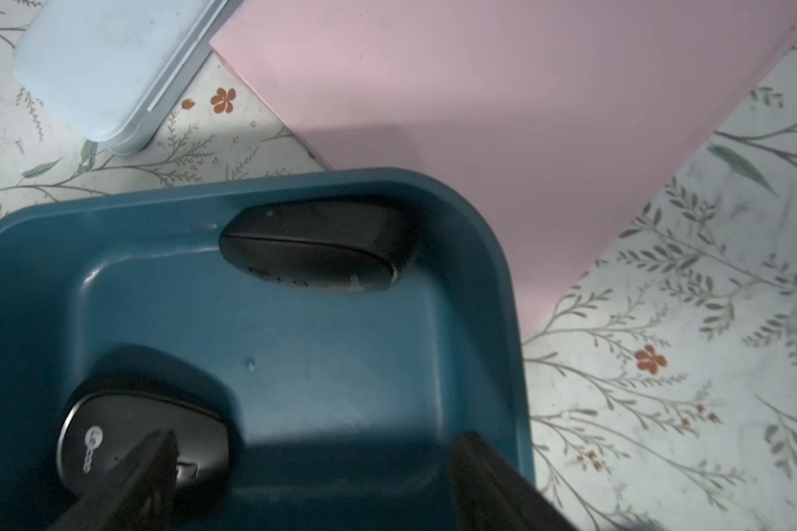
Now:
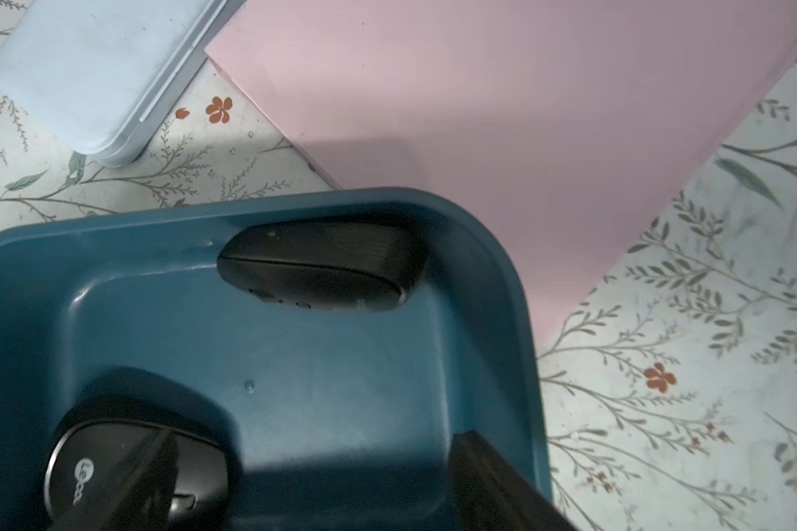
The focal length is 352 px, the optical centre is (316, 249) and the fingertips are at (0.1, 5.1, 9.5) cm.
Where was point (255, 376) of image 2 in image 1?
[256, 354]
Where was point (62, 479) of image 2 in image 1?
[73, 443]
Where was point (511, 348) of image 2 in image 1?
[497, 329]
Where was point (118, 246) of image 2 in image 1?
[126, 226]
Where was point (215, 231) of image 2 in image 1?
[217, 213]
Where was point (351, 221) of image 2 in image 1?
[345, 201]
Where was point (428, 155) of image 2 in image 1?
[424, 143]
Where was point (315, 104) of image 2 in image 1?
[315, 93]
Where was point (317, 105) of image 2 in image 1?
[317, 93]
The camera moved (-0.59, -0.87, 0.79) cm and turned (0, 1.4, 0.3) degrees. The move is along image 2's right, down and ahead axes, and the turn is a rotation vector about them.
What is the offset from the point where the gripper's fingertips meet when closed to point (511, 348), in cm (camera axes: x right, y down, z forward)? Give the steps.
In image 1: (497, 329)
Lens distortion: small
Without the rotation = (497, 329) rotated by (0, -1.4, -0.3) degrees = (487, 327)
Shift in x = 487 − 511 = -24 px
Pixels from centre = 487 − 316 = 171 px
Depth = (focal length × move right − pixels from centre × move ahead) ÷ shift = (352 × (-0.59) − 171 × 0.79) ÷ (-24) = (-207.68 − 135.09) ÷ (-24) = -342.77 ÷ (-24) = 14.3 cm
Right of the camera ≈ 8.0 cm
Down from the camera ≈ 3.7 cm
From the fingertips = (right, down, depth) − fingertips = (8.0, 3.7, 14.3) − (0.1, 5.1, 9.5) = (7.9, -1.4, 4.8) cm
Between the fingers? no
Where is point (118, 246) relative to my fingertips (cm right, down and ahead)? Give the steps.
In image 1: (126, 226)
Lens distortion: small, but non-square pixels can throw off triangulation
Depth ≈ 16.8 cm
Right of the camera = (x − centre x) × depth ÷ focal length = (118 − 316) × 16.8 ÷ 352 = -9.5 cm
Down from the camera = (y − centre y) × depth ÷ focal length = (246 − 249) × 16.8 ÷ 352 = -0.1 cm
From the fingertips = (right, down, depth) − fingertips = (-9.5, -0.1, 16.8) − (0.1, 5.1, 9.5) = (-9.6, -5.2, 7.3) cm
Between the fingers? no
